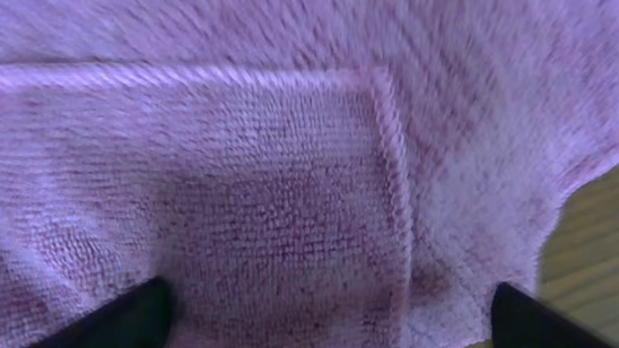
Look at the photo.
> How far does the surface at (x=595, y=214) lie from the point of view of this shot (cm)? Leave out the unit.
12.9
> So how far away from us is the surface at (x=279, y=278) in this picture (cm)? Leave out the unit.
10.8
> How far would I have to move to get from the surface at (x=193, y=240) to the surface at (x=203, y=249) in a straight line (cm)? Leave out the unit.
0.4
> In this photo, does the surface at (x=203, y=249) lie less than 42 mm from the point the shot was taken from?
nope
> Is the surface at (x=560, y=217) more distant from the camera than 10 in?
nope
